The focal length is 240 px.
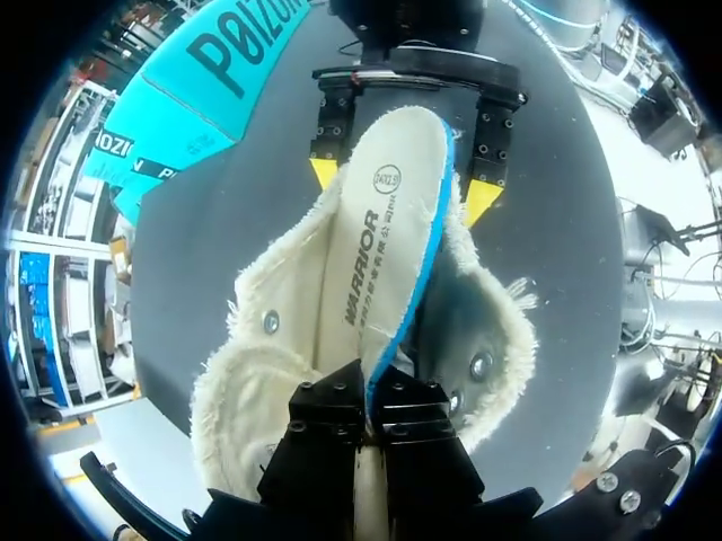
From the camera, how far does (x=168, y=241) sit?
23.2cm

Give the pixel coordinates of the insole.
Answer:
(378, 237)

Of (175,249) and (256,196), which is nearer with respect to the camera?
(256,196)

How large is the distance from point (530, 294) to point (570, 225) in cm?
6.8

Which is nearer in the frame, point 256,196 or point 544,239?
point 544,239

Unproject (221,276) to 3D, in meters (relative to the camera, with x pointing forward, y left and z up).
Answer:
(0.201, 0.143, 0.001)

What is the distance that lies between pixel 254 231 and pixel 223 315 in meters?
0.086

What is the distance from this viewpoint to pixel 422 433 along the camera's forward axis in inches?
2.48

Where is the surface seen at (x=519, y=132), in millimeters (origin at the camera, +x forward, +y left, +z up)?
(143, -128, 123)

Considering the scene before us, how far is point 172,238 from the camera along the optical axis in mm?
230

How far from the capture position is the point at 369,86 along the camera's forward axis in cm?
12.6

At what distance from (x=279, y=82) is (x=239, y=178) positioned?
0.460ft

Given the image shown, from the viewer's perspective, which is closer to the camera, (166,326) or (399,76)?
(399,76)

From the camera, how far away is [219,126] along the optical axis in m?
0.171

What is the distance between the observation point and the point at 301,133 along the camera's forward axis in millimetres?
188

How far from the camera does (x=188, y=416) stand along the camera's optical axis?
0.707ft

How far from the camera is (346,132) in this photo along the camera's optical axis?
5.12 inches

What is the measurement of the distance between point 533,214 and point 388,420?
6.46 inches
